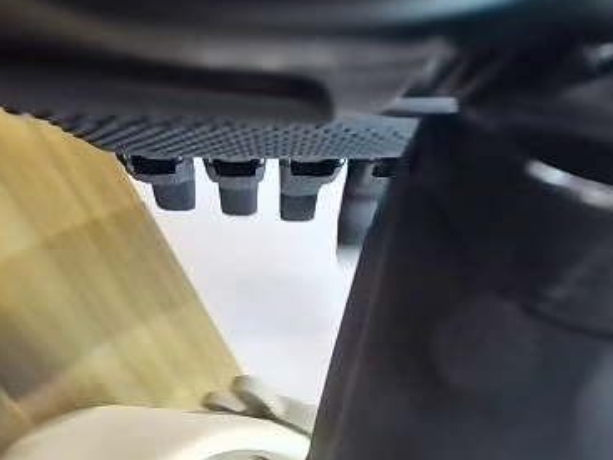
The range from the camera to point <154, 109> is 0.065 metres.
From the look of it, point <261, 40> is 0.054 metres from the camera.
The distance between the lens and point <349, 432> is 0.063 metres.
Checking point <14, 316> against point <403, 169>, the farther from the camera turns out to be point <14, 316>.
